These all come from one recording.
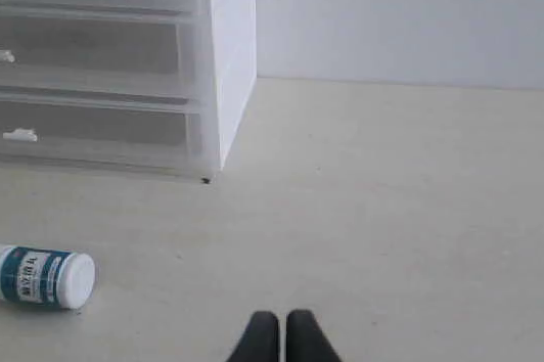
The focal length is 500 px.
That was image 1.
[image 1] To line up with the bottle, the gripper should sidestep left.
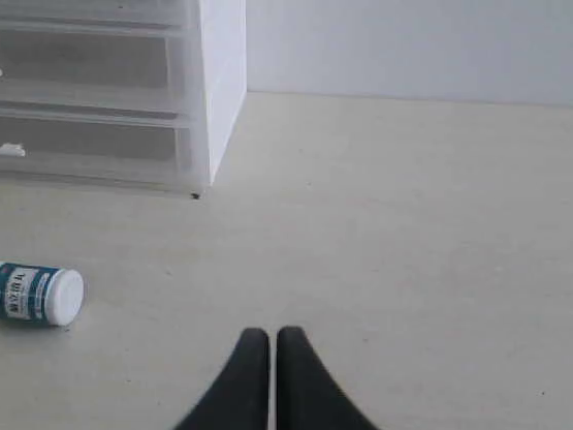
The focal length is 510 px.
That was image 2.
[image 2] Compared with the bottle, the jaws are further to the right in the image.
